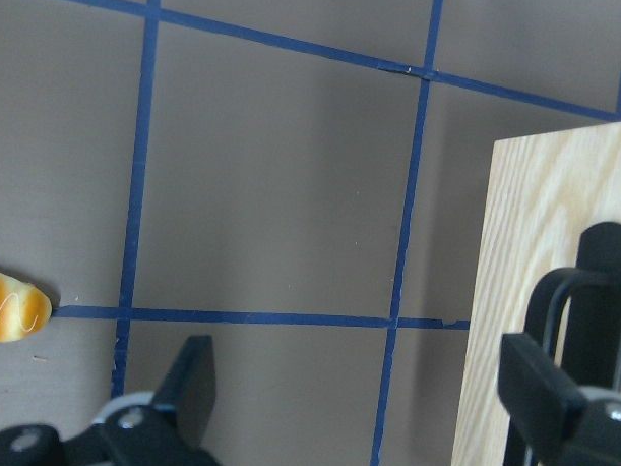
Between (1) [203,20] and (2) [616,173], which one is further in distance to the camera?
(1) [203,20]

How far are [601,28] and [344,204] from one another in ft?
1.11

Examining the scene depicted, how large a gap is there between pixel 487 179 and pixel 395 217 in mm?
105

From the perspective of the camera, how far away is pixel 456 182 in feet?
1.50

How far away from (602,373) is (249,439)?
0.29m

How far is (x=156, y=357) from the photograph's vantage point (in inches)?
15.44

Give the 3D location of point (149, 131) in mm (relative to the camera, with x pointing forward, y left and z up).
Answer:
(375, 126, 79)

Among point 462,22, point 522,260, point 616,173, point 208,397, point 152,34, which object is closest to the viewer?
point 208,397

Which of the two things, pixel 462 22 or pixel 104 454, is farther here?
pixel 462 22

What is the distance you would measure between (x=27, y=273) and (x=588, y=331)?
0.38m

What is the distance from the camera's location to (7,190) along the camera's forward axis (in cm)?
35.1

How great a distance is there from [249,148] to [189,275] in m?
0.12

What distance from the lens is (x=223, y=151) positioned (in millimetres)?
392

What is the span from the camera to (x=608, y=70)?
0.50m

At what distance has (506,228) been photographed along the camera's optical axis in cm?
35.0

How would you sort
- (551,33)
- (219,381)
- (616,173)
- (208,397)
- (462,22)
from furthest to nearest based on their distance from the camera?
1. (551,33)
2. (462,22)
3. (219,381)
4. (616,173)
5. (208,397)

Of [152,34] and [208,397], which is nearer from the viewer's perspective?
[208,397]

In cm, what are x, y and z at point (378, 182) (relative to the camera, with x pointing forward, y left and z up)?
(43.4, -6.2, 4.6)

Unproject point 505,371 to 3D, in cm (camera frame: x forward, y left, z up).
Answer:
(13.8, -5.7, -4.1)

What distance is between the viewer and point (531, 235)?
32.7 cm

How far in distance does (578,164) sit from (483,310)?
133 millimetres

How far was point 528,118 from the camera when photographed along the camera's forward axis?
1.554ft

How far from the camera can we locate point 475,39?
1.474ft
